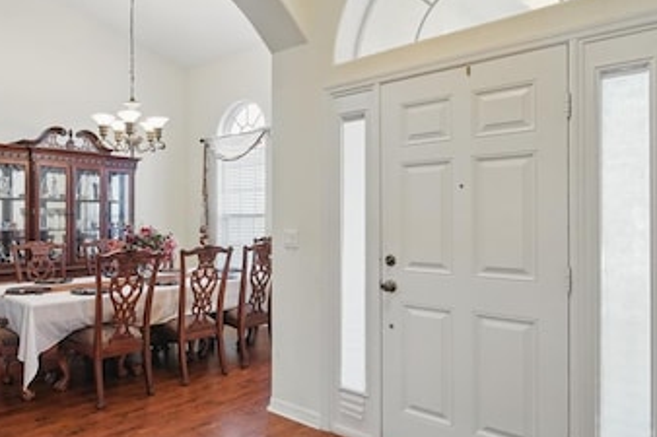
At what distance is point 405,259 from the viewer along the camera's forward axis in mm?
2781

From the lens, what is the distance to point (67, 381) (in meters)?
3.48

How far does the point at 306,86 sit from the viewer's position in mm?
3173

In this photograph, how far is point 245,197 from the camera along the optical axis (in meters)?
6.64

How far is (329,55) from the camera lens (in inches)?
121

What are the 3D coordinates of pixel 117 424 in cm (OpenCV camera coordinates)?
(-131, 127, 298)

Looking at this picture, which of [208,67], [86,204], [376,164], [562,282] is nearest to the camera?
[562,282]

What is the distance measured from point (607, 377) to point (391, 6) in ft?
7.09

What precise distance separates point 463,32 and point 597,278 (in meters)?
1.26

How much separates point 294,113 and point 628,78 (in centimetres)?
172

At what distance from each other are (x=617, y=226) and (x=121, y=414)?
9.51 ft

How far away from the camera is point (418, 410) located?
275 cm

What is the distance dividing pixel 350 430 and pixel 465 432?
68 centimetres

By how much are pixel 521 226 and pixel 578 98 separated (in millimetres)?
574

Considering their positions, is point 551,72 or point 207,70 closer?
point 551,72

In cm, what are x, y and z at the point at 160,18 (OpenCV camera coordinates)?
(-210, -246, 606)

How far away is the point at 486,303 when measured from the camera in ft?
8.27

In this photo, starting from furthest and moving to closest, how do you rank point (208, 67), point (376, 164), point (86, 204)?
point (208, 67) > point (86, 204) > point (376, 164)

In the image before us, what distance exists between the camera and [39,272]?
487 cm

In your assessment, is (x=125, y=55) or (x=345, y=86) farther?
(x=125, y=55)

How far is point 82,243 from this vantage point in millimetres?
5731

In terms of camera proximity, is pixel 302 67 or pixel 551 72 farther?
pixel 302 67

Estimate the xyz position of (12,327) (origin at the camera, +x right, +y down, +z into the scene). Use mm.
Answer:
(-2273, 781, 3366)
